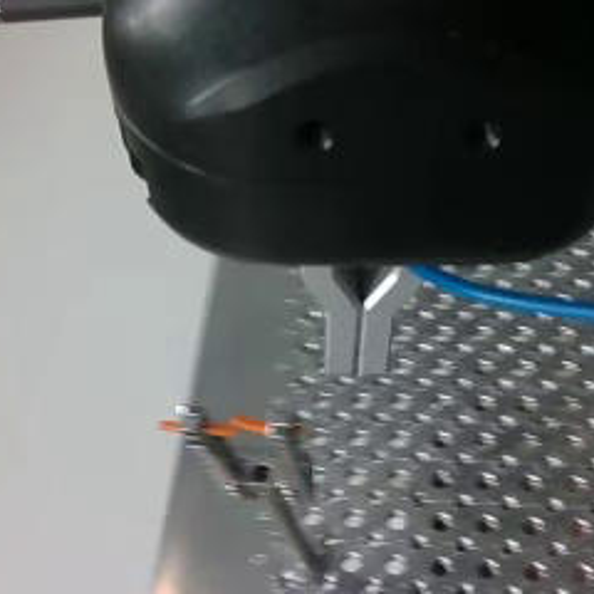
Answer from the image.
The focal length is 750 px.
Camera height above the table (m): 0.35
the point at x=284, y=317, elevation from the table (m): 0.00
